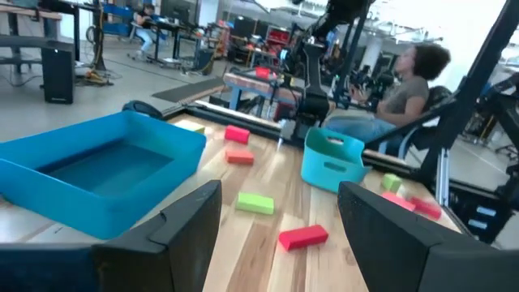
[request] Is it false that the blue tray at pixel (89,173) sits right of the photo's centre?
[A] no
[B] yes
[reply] B
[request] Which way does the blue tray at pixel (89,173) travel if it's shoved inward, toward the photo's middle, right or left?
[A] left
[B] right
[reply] B
